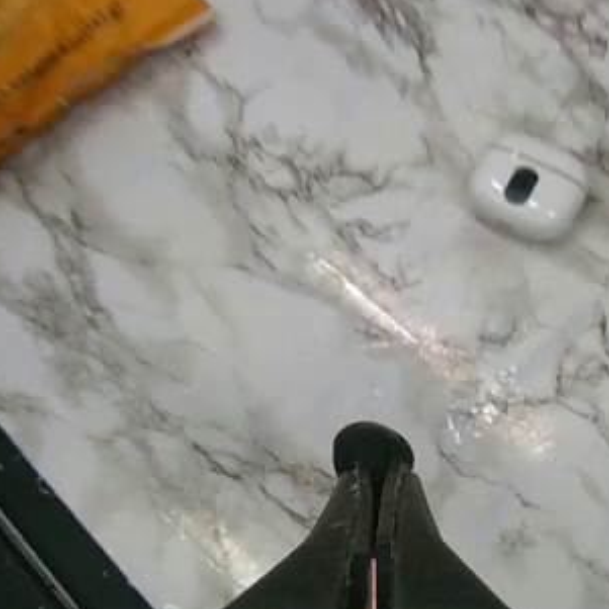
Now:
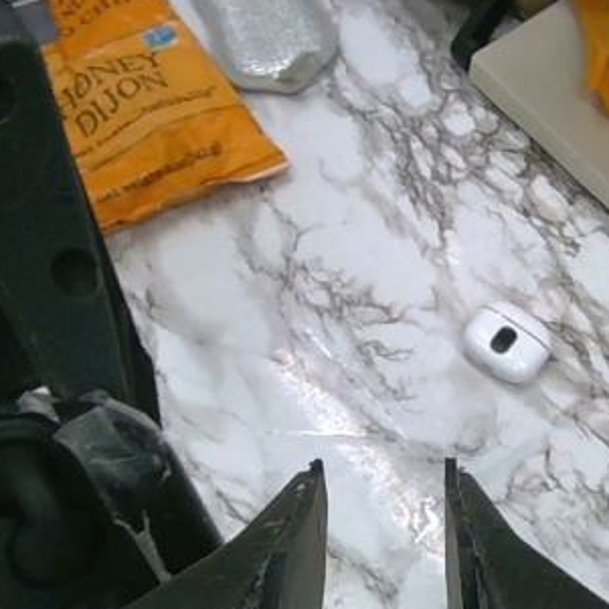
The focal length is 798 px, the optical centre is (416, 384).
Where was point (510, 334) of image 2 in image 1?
[530, 177]
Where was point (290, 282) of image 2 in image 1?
[241, 164]
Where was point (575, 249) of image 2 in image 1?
[603, 47]
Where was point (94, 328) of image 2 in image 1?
moved
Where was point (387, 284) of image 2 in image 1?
[362, 142]
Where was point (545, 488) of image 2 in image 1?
[606, 372]
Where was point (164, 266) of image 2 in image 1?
[87, 175]
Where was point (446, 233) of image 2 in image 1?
[428, 61]
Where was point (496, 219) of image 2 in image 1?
[492, 28]
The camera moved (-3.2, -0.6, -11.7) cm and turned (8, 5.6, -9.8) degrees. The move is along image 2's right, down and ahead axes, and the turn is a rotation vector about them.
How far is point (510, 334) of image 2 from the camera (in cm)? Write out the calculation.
Match in image 1: (530, 177)
Lens distortion: small
With the camera's turn undone = (530, 177) rotated by (-8, -5.6, 9.8) degrees = (473, 309)
Disparity in x = 473 − 510 = -37 px
Pixels from centre = 473 − 416 = 57 px
Depth = (focal length × move right − pixels from centre × move ahead) ÷ disparity = (798 × (-3.2) − 57 × (-11.7)) ÷ (-37) = (-2553.6 − (-666.9)) ÷ (-37) = -1886.7 ÷ (-37) = 51.0 cm
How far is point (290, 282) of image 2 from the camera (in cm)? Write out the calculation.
Match in image 1: (241, 164)
Lens distortion: small
With the camera's turn undone = (241, 164) rotated by (-8, -5.6, 9.8) degrees = (195, 243)
Disparity in x = 195 − 290 = -95 px
Pixels from centre = 195 − 416 = -221 px
Depth = (focal length × move right − pixels from centre × move ahead) ÷ disparity = (798 × (-3.2) − (-221) × (-11.7)) ÷ (-95) = (-2553.6 − 2585.7) ÷ (-95) = -5139.3 ÷ (-95) = 54.1 cm
